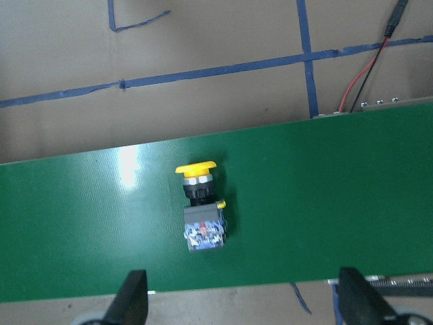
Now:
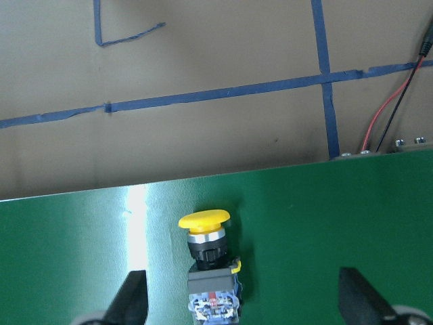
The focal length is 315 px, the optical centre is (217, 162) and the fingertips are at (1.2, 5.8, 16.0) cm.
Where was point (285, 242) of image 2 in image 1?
[262, 187]
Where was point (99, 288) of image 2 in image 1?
[110, 228]
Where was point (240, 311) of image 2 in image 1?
[225, 240]
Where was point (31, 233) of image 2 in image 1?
[53, 186]
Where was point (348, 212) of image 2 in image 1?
[317, 161]
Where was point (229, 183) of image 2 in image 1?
[215, 141]
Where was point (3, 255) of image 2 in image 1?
[29, 204]
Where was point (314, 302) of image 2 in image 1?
[285, 233]
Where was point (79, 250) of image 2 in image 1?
[93, 199]
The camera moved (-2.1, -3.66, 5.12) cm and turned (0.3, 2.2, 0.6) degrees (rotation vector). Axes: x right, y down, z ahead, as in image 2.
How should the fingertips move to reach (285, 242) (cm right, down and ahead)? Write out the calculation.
In image 1: (262, 187)
Lens distortion: small
With the camera's turn undone = (262, 187) rotated by (-0.3, -2.2, -0.6) degrees = (250, 188)
Shift in y = 188 - 242 = -54 px
Pixels from centre = 188 - 162 = 26 px
Depth = (focal length · move down - pixels from centre · move ahead) / shift = (315 · (-3.66) - 26 · 5.12) / (-54) = (-1152.9 - 133.12) / (-54) = -1286.02 / (-54) = 23.8 cm
Right of the camera = (x - centre x) · depth / focal length = (285 - 217) · 23.8 / 315 = 5.1 cm
Down from the camera = (y - centre y) · depth / focal length = (242 - 162) · 23.8 / 315 = 6.0 cm
From the fingertips = (right, down, depth) - fingertips = (5.1, 6.0, 23.8) - (1.2, 5.8, 16.0) = (3.9, 0.2, 7.8) cm
If I closed now, would that point be between the fingertips? no
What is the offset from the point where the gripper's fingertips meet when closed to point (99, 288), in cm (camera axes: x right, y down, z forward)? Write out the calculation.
In image 1: (110, 228)
Lens distortion: small
With the camera's turn undone = (110, 228) rotated by (-0.3, -2.2, -0.6) degrees = (97, 232)
Shift in y = 232 - 288 = -56 px
Pixels from centre = 232 - 162 = 70 px
Depth = (focal length · move down - pixels from centre · move ahead) / shift = (315 · (-3.66) - 70 · 5.12) / (-56) = (-1152.9 - 358.4) / (-56) = -1511.3 / (-56) = 27.0 cm
Right of the camera = (x - centre x) · depth / focal length = (99 - 217) · 27.0 / 315 = -10.1 cm
Down from the camera = (y - centre y) · depth / focal length = (288 - 162) · 27.0 / 315 = 10.8 cm
From the fingertips = (right, down, depth) - fingertips = (-10.1, 10.8, 27.0) - (1.2, 5.8, 16.0) = (-11.3, 5.0, 11.0) cm
If I closed now, would that point be between the fingertips? no
